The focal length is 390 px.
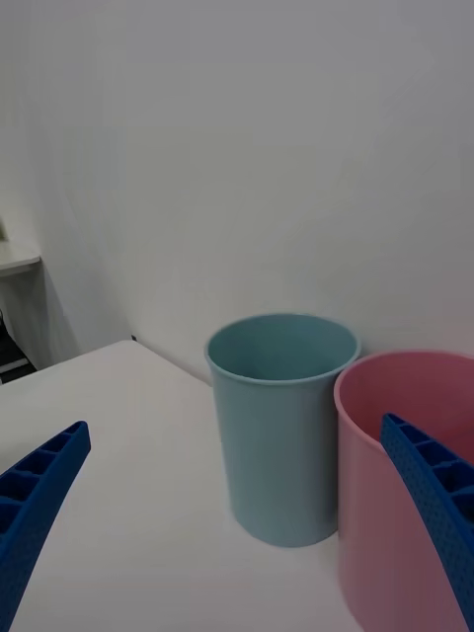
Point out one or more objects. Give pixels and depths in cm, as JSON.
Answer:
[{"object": "light blue bin", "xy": [281, 426], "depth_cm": 36.3}]

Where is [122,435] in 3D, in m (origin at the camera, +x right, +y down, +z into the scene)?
(-0.182, 0.194, 0.642)

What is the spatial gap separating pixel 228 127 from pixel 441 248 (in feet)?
1.036

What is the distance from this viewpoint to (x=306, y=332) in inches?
18.91

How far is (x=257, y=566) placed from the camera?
0.416 meters

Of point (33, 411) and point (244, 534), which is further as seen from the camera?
point (33, 411)

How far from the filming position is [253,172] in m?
0.503

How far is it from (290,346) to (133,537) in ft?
0.984

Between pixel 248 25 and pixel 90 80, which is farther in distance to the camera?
pixel 90 80

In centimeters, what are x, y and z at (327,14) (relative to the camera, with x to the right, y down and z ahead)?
(9.0, -29.1, 36.6)

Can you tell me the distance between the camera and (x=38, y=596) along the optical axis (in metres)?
0.404

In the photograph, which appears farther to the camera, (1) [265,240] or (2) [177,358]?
(2) [177,358]

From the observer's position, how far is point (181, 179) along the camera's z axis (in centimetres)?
62.9

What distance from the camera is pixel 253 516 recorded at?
435mm

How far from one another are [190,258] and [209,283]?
0.063 m

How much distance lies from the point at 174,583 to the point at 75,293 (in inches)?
42.40

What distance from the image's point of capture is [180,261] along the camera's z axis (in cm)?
71.2

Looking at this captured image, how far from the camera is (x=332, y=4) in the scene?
35.9 cm
